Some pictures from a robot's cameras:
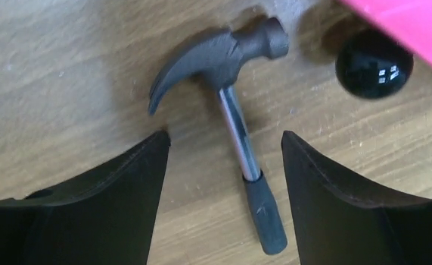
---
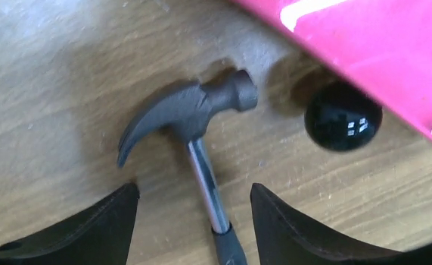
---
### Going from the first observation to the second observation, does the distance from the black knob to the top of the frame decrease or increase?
increase

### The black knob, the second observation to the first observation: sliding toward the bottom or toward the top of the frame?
toward the top

